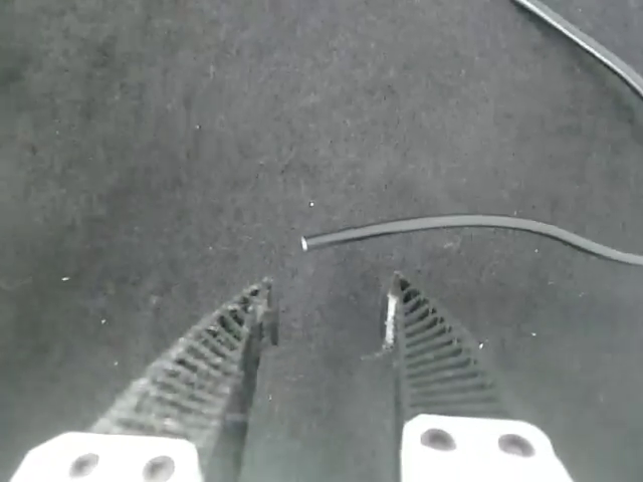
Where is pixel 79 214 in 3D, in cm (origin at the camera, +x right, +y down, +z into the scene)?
(-7.7, -0.6, 14.9)

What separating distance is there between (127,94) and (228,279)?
0.069 m

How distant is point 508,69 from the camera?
0.156 m

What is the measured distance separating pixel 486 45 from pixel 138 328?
15.0 centimetres

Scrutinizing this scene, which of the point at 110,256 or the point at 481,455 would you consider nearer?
the point at 481,455

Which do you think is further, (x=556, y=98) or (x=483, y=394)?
(x=556, y=98)

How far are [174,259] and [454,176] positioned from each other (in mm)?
98

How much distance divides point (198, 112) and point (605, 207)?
0.464ft

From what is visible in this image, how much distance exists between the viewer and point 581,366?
15.6 cm

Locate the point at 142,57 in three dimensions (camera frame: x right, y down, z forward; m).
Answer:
(-0.057, -0.058, 0.151)

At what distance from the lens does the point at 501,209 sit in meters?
0.155

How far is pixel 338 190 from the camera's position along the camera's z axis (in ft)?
0.501

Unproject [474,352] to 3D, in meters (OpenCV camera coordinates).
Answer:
(0.034, 0.025, 0.098)

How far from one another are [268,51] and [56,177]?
81 millimetres

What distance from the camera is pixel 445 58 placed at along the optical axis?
0.155 metres

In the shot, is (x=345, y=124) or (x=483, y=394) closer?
(x=483, y=394)

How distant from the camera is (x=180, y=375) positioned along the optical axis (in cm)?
9.1

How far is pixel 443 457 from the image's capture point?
0.237 ft

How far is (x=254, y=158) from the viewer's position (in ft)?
0.497

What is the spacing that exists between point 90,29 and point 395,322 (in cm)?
13.4

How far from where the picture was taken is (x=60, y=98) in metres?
0.149
